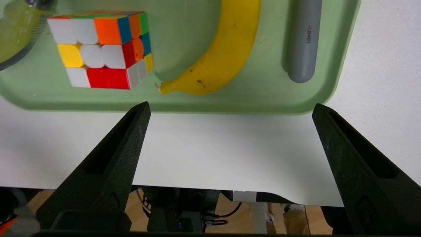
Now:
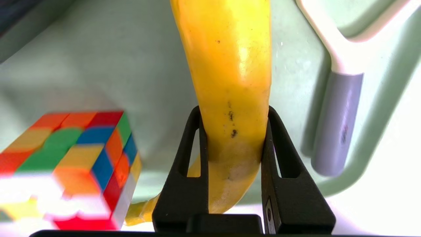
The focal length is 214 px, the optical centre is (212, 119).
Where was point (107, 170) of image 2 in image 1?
[127, 34]
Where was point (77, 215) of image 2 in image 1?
[105, 63]
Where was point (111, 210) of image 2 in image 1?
[126, 66]
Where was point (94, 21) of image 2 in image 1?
out of view
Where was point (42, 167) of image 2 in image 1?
[87, 17]
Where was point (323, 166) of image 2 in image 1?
[295, 70]
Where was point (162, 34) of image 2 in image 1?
out of view
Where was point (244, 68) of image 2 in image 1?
out of view
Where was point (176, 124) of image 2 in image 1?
[182, 29]
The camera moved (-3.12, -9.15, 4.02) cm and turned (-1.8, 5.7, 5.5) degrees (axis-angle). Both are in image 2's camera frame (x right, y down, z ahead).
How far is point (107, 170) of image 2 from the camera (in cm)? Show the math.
Match in image 1: (127, 34)
Lens distortion: small
Corrected for the turn = (127, 34) rotated by (1.8, -5.7, -5.5) degrees = (91, 32)
Parallax in y = 32 − 170 = -138 px
Pixels from centre = 32 − 119 = -87 px
Depth = (focal length × move down − pixels from centre × move ahead) / parallax = (214 × (-9.15) − (-87) × 4.02) / (-138) = (-1958.1 − (-349.74)) / (-138) = -1608.36 / (-138) = 11.7 cm
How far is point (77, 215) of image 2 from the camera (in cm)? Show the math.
Match in image 1: (105, 63)
Lens distortion: small
Corrected for the turn = (105, 63) rotated by (1.8, -5.7, -5.5) degrees = (70, 65)
Parallax in y = 65 − 215 = -150 px
Pixels from centre = 65 − 119 = -54 px
Depth = (focal length × move down − pixels from centre × move ahead) / parallax = (214 × (-9.15) − (-54) × 4.02) / (-150) = (-1958.1 − (-217.08)) / (-150) = -1741.02 / (-150) = 11.6 cm
